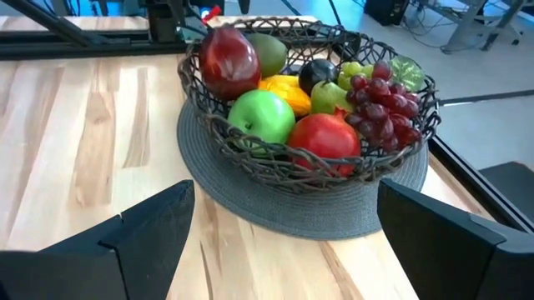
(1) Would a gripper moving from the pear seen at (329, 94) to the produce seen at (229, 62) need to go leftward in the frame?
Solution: yes
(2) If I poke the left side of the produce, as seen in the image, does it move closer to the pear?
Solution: yes
